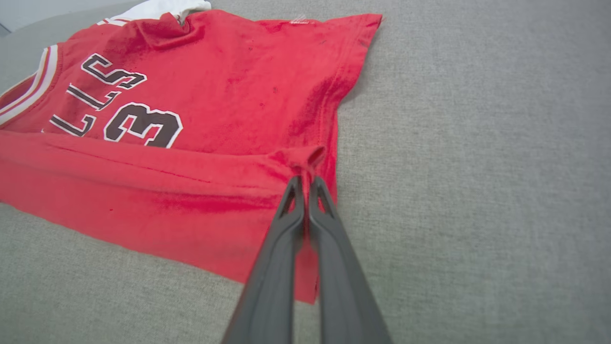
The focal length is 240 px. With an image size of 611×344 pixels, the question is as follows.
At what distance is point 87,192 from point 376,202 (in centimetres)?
21.8

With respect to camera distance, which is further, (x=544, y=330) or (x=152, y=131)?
(x=152, y=131)

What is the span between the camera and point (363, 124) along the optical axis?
0.174 metres

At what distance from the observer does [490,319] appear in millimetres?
118

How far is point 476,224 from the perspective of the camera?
5.37 inches

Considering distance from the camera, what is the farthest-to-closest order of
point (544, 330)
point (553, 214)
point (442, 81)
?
point (442, 81) → point (553, 214) → point (544, 330)

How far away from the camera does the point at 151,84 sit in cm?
22.7

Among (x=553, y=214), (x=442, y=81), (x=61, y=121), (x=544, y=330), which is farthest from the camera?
(x=61, y=121)

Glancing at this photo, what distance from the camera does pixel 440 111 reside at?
172mm

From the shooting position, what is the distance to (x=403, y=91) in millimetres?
183

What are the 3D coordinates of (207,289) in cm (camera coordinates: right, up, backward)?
(-6.0, -7.6, -14.4)

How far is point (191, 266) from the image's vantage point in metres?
0.152

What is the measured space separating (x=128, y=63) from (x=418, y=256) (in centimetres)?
31.8

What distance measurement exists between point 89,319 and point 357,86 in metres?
0.259

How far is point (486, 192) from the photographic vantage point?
0.143 m

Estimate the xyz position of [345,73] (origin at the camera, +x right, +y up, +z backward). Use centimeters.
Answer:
(3.3, 7.5, -18.4)

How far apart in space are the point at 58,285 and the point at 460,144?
1.004ft

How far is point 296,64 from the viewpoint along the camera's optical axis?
0.207 m

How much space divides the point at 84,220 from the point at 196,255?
0.346ft

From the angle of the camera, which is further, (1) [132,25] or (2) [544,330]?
(1) [132,25]

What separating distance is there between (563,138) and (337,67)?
0.168 metres

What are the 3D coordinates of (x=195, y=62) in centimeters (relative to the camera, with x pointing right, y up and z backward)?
(-10.9, 10.6, -23.2)

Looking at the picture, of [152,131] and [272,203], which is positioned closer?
[272,203]
